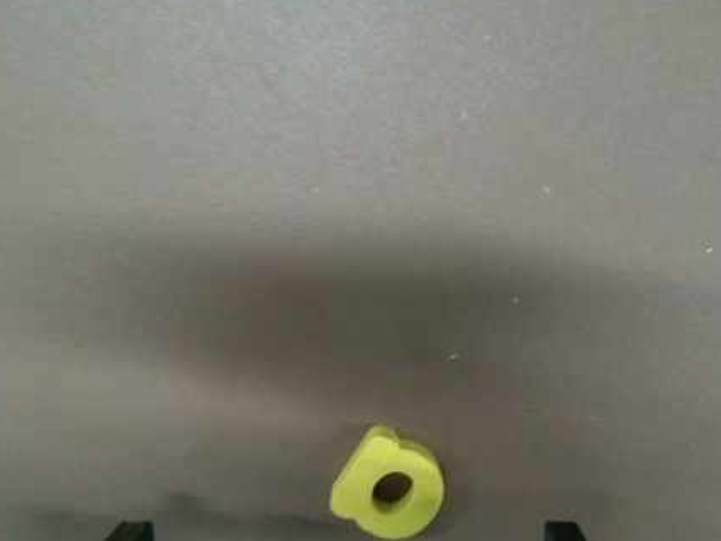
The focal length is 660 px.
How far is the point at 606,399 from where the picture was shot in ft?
0.545

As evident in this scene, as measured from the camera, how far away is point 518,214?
0.157 m

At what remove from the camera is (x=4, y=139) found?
0.152 m

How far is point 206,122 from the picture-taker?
15.2cm

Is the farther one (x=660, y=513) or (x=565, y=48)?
(x=660, y=513)

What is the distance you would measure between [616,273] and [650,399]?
0.035 m

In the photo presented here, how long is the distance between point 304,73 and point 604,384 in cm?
10.6

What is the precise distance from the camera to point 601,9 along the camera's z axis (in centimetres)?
14.9

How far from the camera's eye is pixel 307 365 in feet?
0.533

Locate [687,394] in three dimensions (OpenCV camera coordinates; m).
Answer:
(0.085, 0.032, 0.166)

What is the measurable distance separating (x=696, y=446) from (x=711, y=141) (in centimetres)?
8.0

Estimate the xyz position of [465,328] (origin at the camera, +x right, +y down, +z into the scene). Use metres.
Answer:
(0.026, 0.014, 0.162)

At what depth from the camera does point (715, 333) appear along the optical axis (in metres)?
0.164

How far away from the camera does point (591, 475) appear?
17.0cm

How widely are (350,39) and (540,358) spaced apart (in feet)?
0.293

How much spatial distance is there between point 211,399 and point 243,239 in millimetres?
41

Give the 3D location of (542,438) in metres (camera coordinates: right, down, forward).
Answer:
(0.047, 0.044, 0.167)

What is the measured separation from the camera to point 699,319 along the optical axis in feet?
0.534

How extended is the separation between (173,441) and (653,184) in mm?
134
